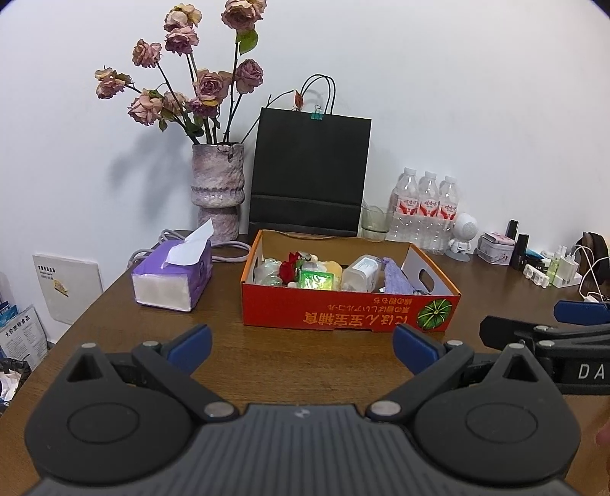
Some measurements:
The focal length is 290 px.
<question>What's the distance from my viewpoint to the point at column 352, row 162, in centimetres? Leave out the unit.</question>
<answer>59.2</answer>
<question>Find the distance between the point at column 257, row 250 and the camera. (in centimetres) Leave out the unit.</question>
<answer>50.2</answer>
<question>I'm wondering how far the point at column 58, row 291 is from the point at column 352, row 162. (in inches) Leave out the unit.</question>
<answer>46.6</answer>
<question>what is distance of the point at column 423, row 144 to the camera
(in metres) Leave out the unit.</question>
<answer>0.676</answer>
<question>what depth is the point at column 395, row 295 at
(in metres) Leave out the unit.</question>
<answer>0.372</answer>
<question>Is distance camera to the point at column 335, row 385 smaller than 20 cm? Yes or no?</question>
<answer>no</answer>
